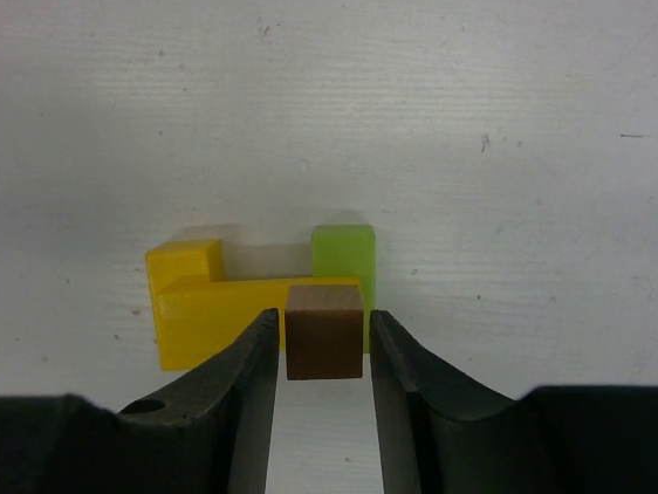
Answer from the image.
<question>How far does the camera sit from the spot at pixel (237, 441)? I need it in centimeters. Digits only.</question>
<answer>7.7</answer>
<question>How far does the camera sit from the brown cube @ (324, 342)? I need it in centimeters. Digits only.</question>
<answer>14.4</answer>
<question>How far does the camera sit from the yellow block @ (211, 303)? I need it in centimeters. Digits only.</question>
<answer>17.0</answer>
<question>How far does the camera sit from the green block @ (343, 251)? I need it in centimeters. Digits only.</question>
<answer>17.6</answer>
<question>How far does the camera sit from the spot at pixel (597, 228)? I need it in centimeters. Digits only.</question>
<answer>19.9</answer>
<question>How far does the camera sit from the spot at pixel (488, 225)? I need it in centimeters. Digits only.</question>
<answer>19.8</answer>
